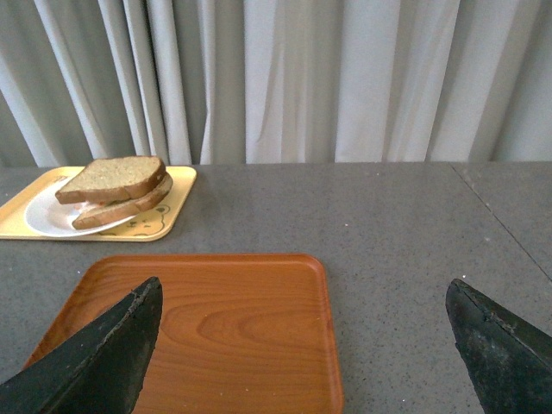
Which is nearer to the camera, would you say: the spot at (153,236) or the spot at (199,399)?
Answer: The spot at (199,399), I think.
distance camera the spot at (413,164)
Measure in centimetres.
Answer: Approximately 70.7 centimeters.
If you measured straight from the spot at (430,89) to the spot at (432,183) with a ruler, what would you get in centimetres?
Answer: Just about 16.9 centimeters.
